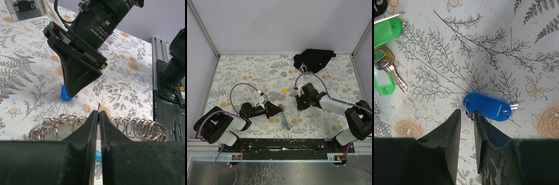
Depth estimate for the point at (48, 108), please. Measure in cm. 29.0
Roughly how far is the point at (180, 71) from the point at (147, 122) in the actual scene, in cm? 19.9
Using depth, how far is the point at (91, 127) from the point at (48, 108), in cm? 20.8
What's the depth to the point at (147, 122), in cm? 30.4
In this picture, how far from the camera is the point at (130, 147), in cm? 3.2
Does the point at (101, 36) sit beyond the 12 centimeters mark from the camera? yes
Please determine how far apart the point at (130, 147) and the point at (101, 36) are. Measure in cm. 21.4
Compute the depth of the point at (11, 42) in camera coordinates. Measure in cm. 39.5
